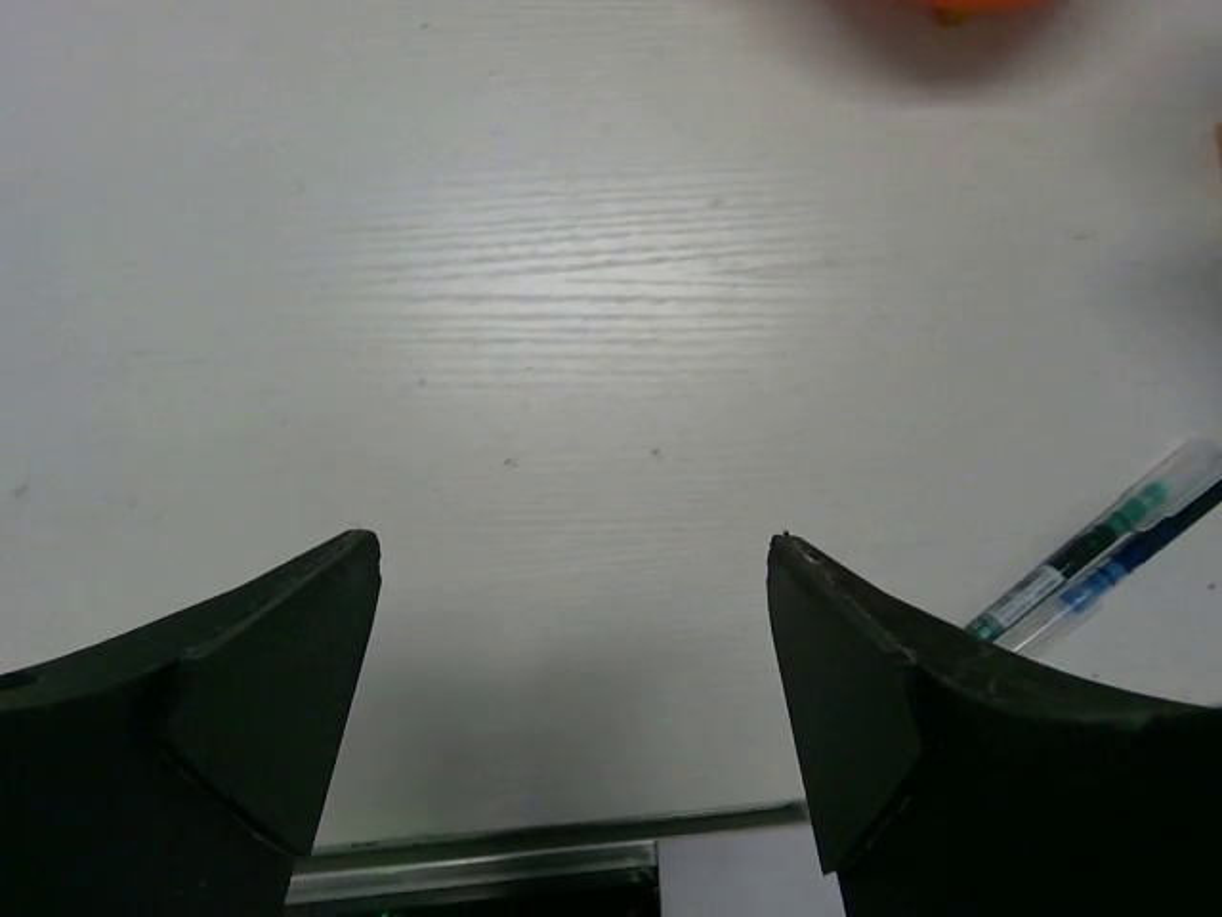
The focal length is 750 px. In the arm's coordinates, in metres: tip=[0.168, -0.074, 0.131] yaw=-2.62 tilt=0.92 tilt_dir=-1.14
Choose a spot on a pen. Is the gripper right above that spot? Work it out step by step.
Pen: pixel (1190, 469)
Where the gripper would land: (544, 523)
Error right in the picture ≈ 0.252 m
Error up in the picture ≈ 0.020 m
Picture right, in the arm's axes = (cos(yaw), sin(yaw)) = (cos(-2.62), sin(-2.62)) = (-0.867, -0.498)
Picture up, in the arm's axes = (-sin(yaw), cos(yaw)) = (0.498, -0.867)
Move = error right * picture right + error up * picture up = 0.252 * (-0.867, -0.498) + 0.020 * (0.498, -0.867) = (-0.209, -0.143) m
Target = tip + move = (0.168, -0.074) + (-0.209, -0.143) = (-0.041, -0.217) m
Length of the move = sqrt((-0.209)^2 + (-0.143)^2) = 0.253 m
Lined up (within 0.02 m)? 0.253 >= 0.02, so no
